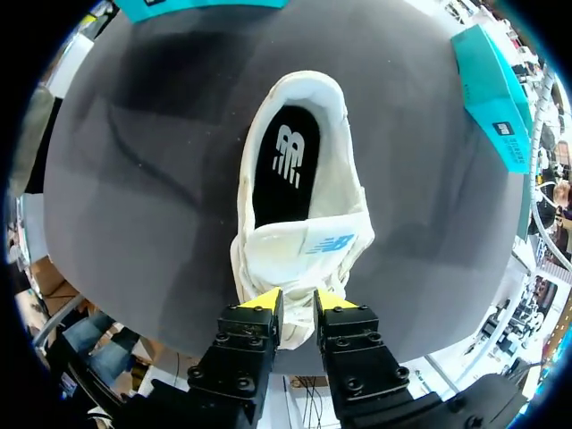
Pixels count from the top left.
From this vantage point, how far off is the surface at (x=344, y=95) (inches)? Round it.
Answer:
approximately 8 inches
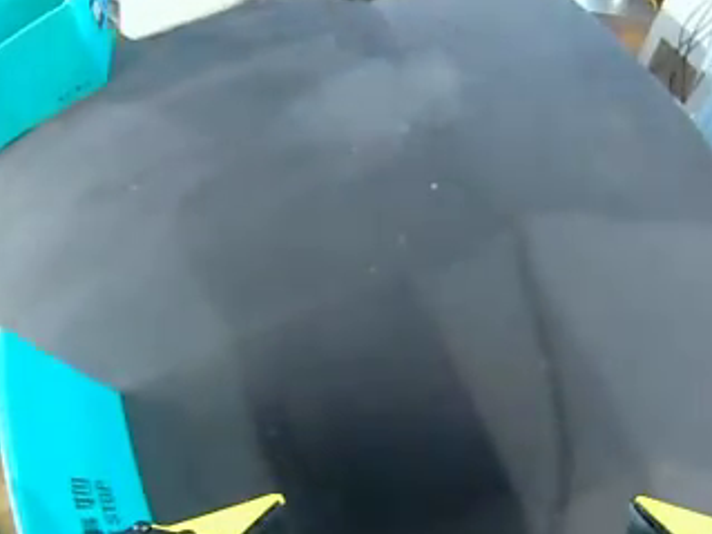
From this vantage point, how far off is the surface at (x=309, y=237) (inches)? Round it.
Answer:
approximately 15 inches
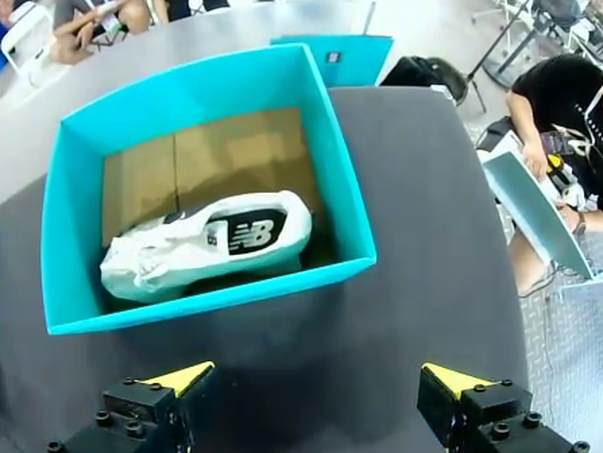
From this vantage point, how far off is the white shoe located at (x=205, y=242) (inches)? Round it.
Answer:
approximately 11 inches
